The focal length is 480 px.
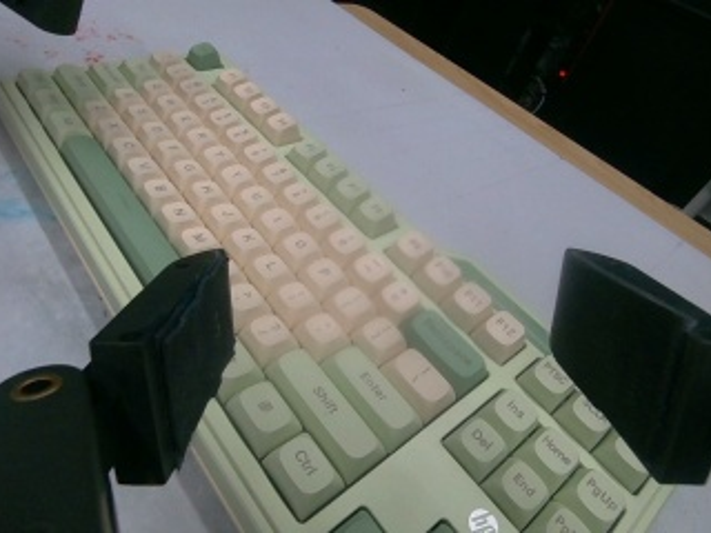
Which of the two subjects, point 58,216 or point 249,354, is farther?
point 58,216

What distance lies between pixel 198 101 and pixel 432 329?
0.633 ft

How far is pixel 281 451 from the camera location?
6.03 inches

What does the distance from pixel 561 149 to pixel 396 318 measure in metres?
0.358

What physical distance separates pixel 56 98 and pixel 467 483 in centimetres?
27.5

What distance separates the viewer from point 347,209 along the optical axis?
245 mm

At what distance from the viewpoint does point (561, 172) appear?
1.343 ft

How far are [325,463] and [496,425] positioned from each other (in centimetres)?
6.5

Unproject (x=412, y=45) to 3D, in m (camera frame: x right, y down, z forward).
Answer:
(0.068, -0.266, 0.579)

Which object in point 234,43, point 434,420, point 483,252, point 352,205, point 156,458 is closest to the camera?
point 156,458

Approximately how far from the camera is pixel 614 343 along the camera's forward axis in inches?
3.28

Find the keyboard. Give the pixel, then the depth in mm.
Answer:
(252, 180), 245 mm

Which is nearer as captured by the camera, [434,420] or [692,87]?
[434,420]

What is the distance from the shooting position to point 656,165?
1.558 meters

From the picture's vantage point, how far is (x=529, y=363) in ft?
0.670

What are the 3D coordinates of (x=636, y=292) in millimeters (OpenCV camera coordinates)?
(46, 4, 79)

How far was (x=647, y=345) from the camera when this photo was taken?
2.99 inches

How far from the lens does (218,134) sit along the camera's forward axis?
0.888 feet
